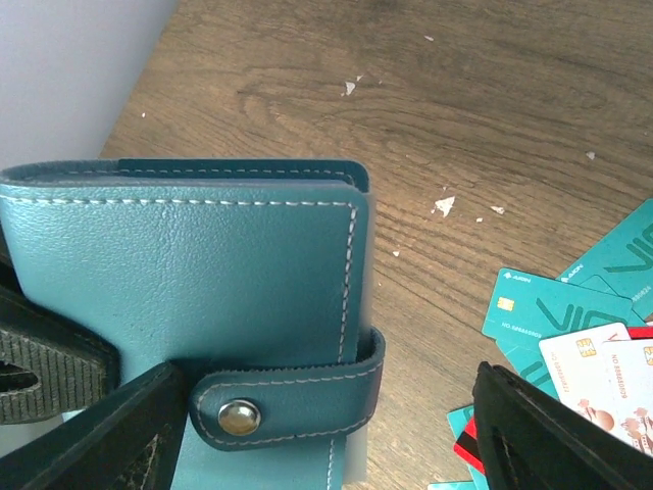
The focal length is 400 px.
### tool tip to the teal card at (532, 308), distance please
Use inches. A rough figure will do. Use a full sentence.
The separation between the fingertips and the teal card at (532, 308) measures 10 inches.

### Looking at the image, is the card holder at (222, 270) situated on the gripper's left or right? Use a full sentence.
Horizontally, the card holder at (222, 270) is offset from the gripper to the left.

### Relative to where the hand is now, is the snap strap at (241, 410) left or right? Use a full sentence.
The side of the gripper that the snap strap at (241, 410) is on is the left.

### End effector frame, image vertical: up or down toward the card holder at (222, 270)? Use a full sentence.
In my own camera frame, to point at the card holder at (222, 270) I have to go up.

